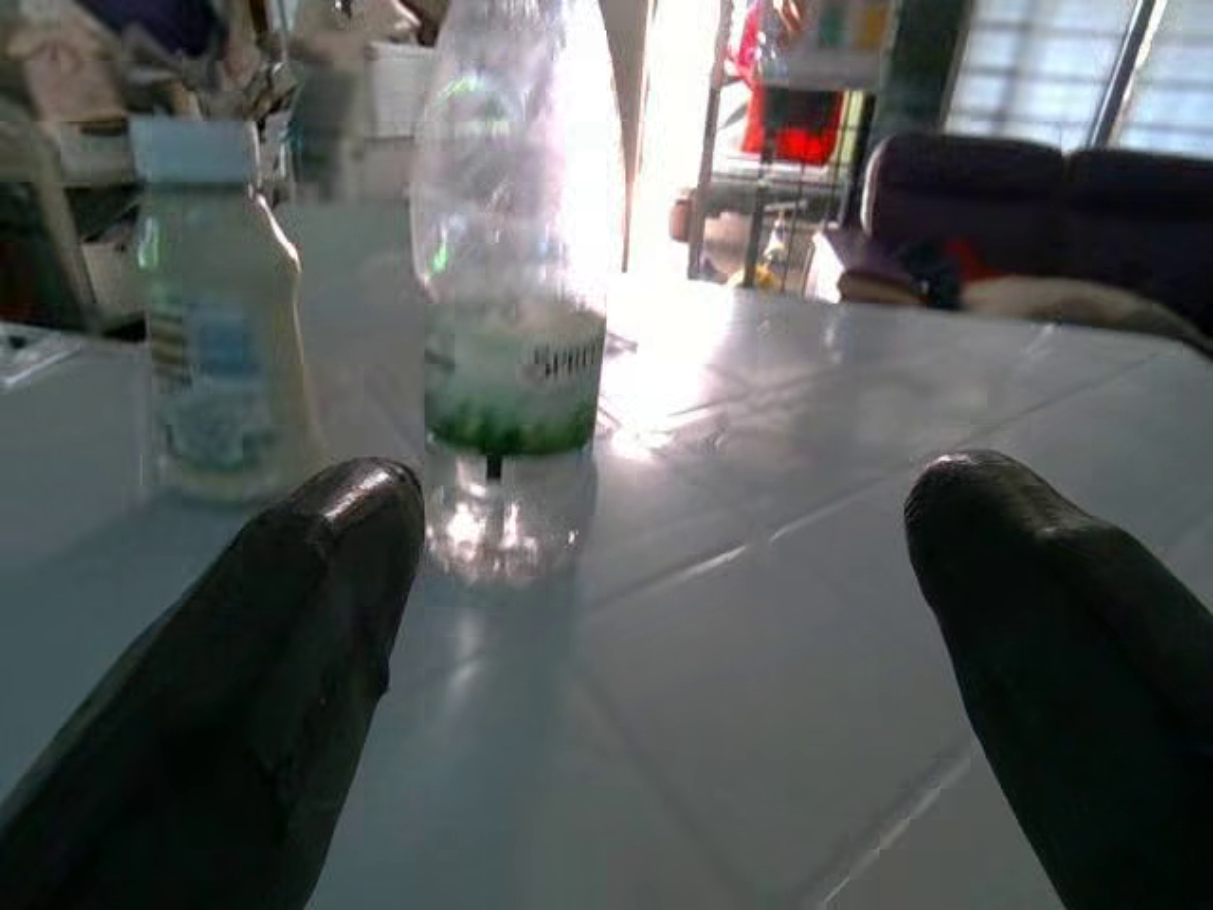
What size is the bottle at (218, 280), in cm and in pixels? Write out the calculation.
True size ≈ 13.2 cm
Opposite edges: (200, 122), (243, 499)
Size in pixels = √((243 - 200)² + (499 - 122)²) = 379 px
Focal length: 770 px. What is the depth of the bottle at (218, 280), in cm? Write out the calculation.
Depth = focal length · true size / size in pixels = 770 · 13.2 / 379 = 26.8 cm
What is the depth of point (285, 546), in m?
0.07
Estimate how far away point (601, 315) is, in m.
0.24
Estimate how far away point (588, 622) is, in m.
0.24
